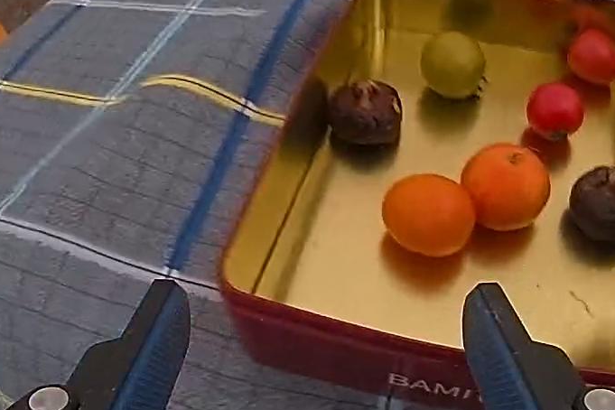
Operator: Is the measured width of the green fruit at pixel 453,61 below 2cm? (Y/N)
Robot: N.
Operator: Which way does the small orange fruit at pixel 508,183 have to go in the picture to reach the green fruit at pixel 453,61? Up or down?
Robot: Up.
